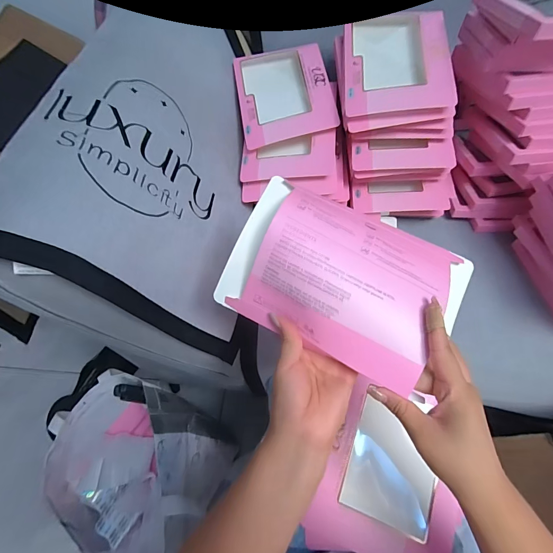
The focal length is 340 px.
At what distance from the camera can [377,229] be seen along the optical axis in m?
0.343

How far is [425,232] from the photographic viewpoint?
62.9cm

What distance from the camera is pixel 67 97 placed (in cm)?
40.2

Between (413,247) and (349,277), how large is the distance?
86 millimetres

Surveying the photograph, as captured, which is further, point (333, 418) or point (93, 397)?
point (93, 397)

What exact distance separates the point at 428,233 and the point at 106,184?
1.763 feet

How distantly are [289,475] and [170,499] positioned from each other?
1.407 feet

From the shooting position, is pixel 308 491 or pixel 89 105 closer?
pixel 308 491

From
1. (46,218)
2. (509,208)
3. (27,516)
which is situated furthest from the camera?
(27,516)

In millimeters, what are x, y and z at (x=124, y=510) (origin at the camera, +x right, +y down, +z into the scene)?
(-281, 432, 620)

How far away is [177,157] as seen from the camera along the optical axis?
45.9 centimetres

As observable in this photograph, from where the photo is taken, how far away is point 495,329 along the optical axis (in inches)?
21.28

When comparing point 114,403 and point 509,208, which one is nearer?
point 509,208

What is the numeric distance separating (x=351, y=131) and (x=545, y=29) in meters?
0.246

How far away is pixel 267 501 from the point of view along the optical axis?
0.280 metres

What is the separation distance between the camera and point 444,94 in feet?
1.643

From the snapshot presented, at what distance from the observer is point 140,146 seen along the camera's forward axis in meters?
0.416

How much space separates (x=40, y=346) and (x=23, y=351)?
2.05 inches

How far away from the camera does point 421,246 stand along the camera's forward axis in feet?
1.140

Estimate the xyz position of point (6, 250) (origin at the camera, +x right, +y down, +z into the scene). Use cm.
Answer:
(-23.5, -2.2, 29.2)

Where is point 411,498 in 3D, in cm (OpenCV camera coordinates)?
(17.1, 28.0, 42.4)

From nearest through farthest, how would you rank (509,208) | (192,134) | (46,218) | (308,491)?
(308,491), (46,218), (192,134), (509,208)

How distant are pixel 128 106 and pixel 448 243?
55.0 centimetres
